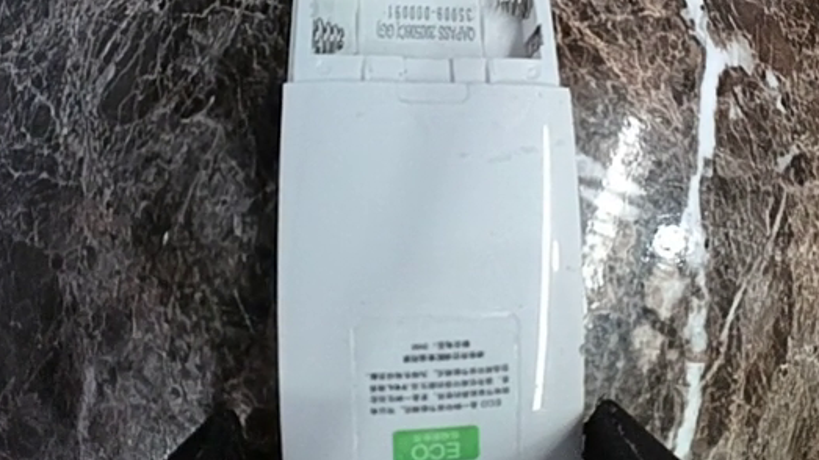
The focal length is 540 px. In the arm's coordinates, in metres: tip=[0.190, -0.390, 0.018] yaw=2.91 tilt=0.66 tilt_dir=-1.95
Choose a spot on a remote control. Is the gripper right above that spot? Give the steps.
Remote control: at (426, 244)
Where the gripper would land: (417, 436)
Offset right in the picture ≈ 0.000 m
Offset up in the picture ≈ 0.037 m
Picture right, in the arm's axes = (cos(yaw), sin(yaw)) = (cos(2.91), sin(2.91)) = (-0.973, 0.230)
Picture up, in the arm's axes = (-sin(yaw), cos(yaw)) = (-0.230, -0.973)
Move = offset right × picture right + offset up × picture up = 0.000 × (-0.973, 0.230) + 0.037 × (-0.230, -0.973) = (-0.009, -0.036) m
Goal = tip + move = (0.190, -0.390) + (-0.009, -0.036) = (0.181, -0.426) m
Length of the move = √((-0.009)² + (-0.036)²) = 0.037 m
Lined up (within 0.02 m)? 0.037 ≥ 0.02, so no
